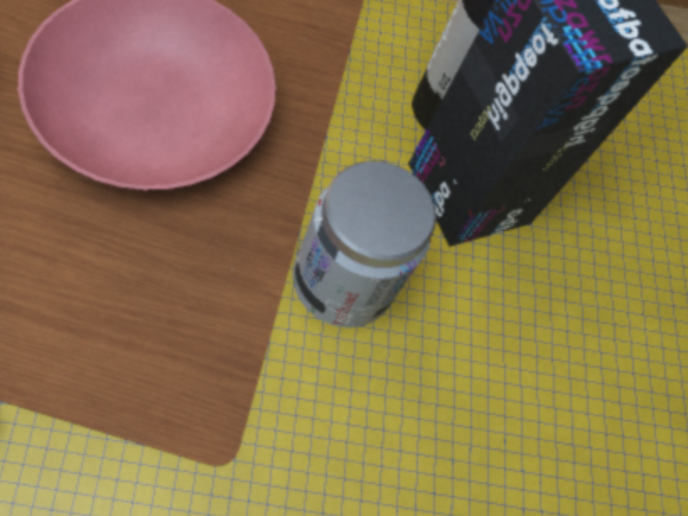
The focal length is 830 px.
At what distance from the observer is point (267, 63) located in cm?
59.2

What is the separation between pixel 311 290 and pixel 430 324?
94 millimetres

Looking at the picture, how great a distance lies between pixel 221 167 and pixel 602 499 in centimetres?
32.1

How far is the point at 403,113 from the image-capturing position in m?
0.65

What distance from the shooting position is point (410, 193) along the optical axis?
0.49 m

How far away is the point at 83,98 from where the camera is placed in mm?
586

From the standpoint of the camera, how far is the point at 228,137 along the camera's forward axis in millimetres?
587

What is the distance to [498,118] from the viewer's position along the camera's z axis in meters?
0.51

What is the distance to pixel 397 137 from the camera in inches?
25.13

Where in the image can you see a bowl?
(145, 86)

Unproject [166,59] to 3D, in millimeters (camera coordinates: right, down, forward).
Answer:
(-135, -151, 617)

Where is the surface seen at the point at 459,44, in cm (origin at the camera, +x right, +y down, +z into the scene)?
(7.7, -14.4, 56.7)

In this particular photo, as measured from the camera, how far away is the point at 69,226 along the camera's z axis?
545mm

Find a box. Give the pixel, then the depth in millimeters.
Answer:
(542, 90), 461 millimeters
